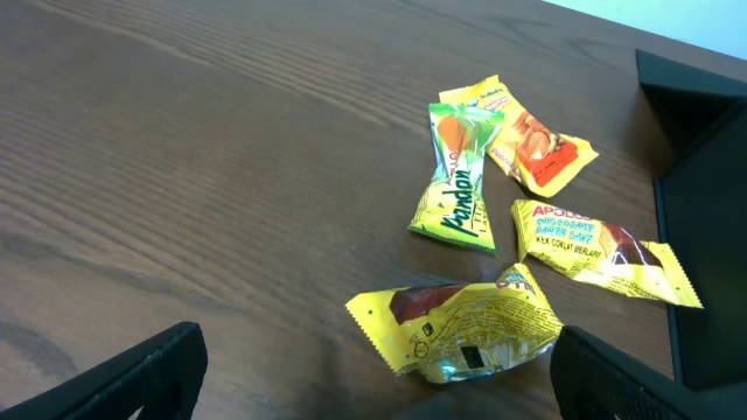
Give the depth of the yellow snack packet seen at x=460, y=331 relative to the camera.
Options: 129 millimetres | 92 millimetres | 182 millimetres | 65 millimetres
182 millimetres
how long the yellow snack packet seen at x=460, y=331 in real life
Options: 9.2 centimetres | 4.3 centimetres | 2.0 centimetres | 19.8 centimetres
9.2 centimetres
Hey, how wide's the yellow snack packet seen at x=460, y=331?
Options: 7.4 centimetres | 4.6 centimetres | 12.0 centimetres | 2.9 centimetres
4.6 centimetres
